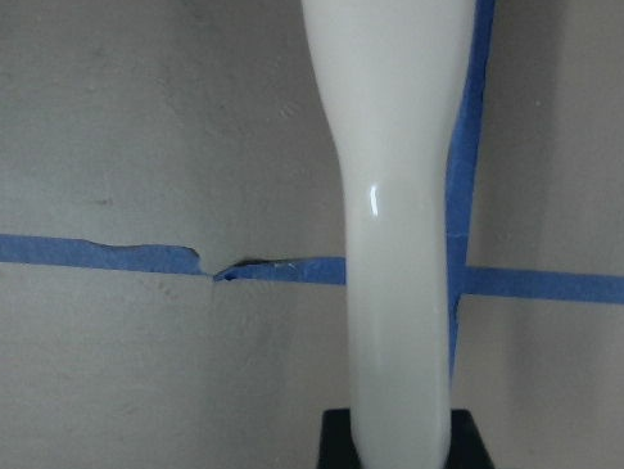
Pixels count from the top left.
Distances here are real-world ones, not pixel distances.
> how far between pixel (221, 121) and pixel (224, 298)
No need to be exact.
6 centimeters.
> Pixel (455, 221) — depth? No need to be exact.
19 centimeters.
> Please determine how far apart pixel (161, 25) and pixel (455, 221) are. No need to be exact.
11 centimeters.
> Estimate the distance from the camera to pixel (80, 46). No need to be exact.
19 centimeters.
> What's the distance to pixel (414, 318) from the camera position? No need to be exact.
13 centimeters.
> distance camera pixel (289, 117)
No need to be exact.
19 centimeters.
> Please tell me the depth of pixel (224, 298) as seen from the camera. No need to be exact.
21 centimeters.
